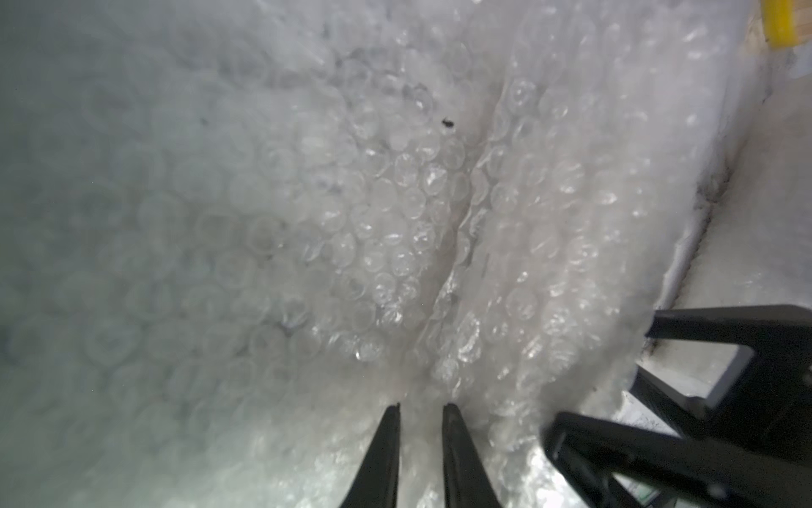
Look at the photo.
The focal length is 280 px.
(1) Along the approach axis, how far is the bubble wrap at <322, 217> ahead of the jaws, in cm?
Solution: 2.2 centimeters.
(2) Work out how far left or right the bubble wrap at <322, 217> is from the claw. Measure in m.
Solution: 0.028 meters left.
